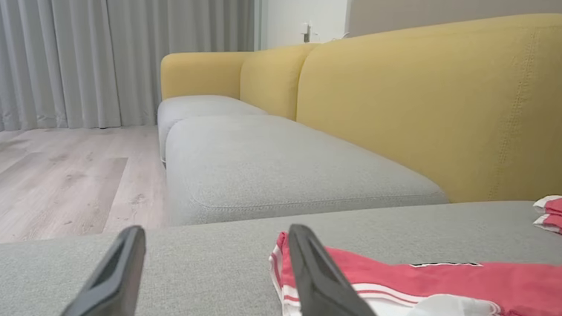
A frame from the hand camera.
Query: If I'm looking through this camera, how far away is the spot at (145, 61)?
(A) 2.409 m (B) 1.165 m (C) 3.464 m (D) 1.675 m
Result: (C)
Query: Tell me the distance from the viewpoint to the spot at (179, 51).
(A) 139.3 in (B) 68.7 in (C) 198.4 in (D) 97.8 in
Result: (A)
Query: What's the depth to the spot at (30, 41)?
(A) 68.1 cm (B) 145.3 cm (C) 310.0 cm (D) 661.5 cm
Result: (C)
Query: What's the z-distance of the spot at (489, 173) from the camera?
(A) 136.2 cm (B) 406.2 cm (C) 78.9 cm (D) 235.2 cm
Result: (C)
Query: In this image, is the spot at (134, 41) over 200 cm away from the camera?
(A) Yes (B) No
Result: (A)
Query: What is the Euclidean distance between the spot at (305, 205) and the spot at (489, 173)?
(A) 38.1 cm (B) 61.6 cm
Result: (A)
